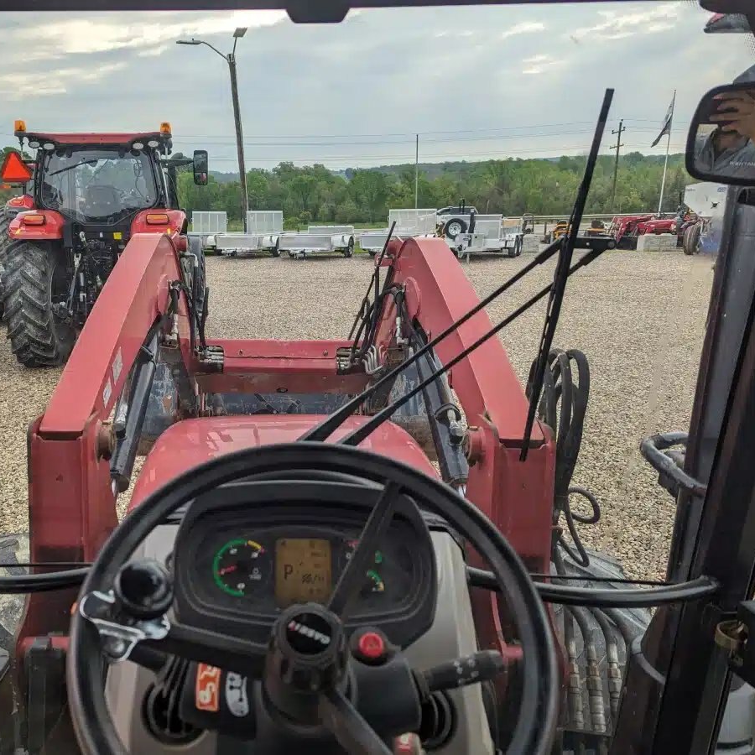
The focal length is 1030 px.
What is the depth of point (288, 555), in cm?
207.4
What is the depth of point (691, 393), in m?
2.420
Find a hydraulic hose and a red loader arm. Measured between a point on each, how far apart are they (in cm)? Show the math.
Hydraulic hose: pixel (566, 441), depth ≈ 297.4 cm
Red loader arm: pixel (485, 413), depth ≈ 280.5 cm
Difference in the image plane ≈ 28.4 cm
Depth difference = 297.4 - 280.5 = 16.9 cm
Straight-line distance = √(difference in the image plane² + depth difference²) = √(28.4² + 16.9²) = 33.0 cm
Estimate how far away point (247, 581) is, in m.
2.070
